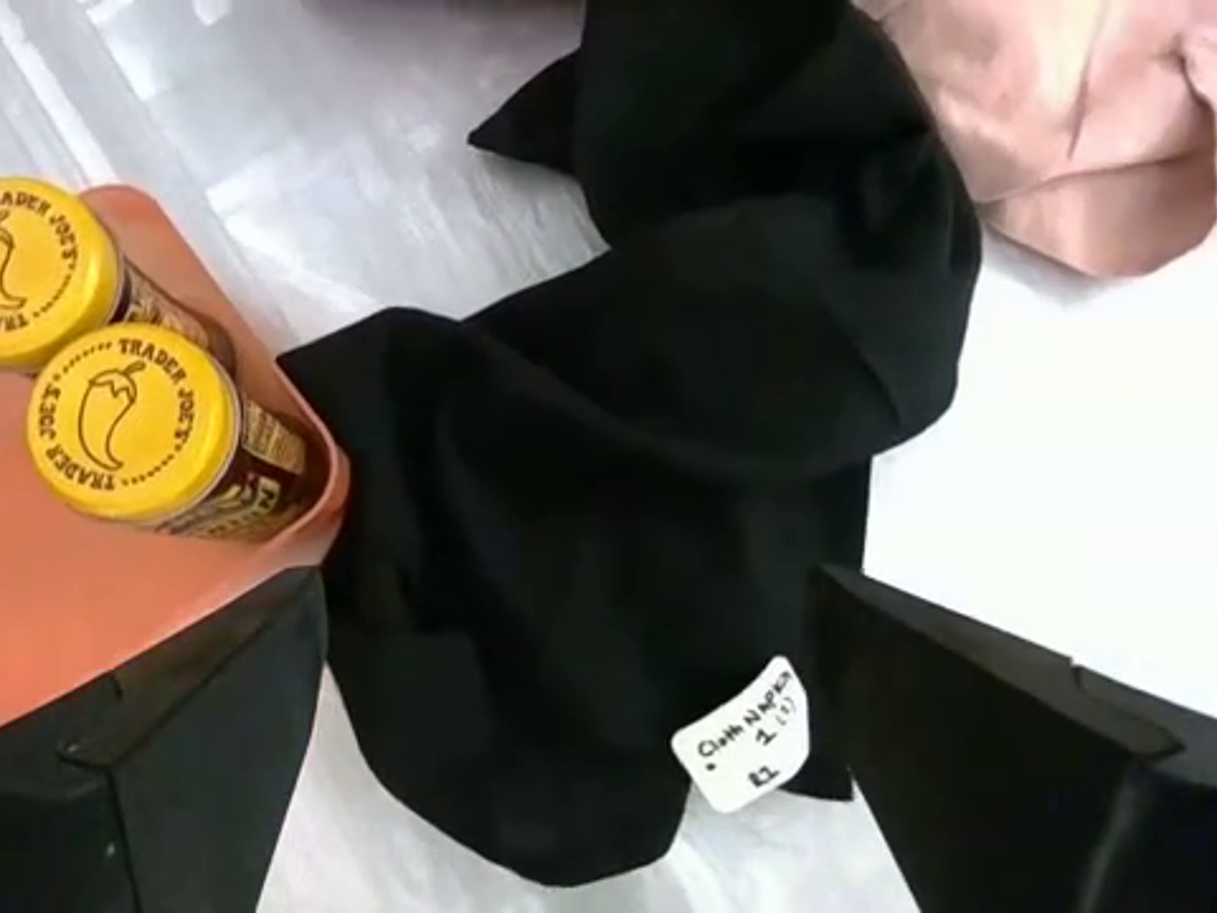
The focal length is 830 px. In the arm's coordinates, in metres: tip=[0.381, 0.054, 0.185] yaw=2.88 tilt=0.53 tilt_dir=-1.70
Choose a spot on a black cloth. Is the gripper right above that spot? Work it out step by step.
Black cloth: pixel (685, 434)
Where the gripper would land: (561, 599)
Error right in the picture: about 0.040 m
Error up in the picture: about 0.051 m
Picture right, in the arm's axes = (cos(yaw), sin(yaw)) = (cos(2.88), sin(2.88)) = (-0.966, 0.259)
Picture up, in the arm's axes = (-sin(yaw), cos(yaw)) = (-0.259, -0.966)
Move = error right * picture right + error up * picture up = 0.040 * (-0.966, 0.259) + 0.051 * (-0.259, -0.966) = (-0.052, -0.039) m
Goal = tip + move = (0.381, 0.054) + (-0.052, -0.039) = (0.329, 0.015) m
Length of the move = sqrt((-0.052)^2 + (-0.039)^2) = 0.065 m
Lined up (within 0.02 m)? 0.065 >= 0.02, so no
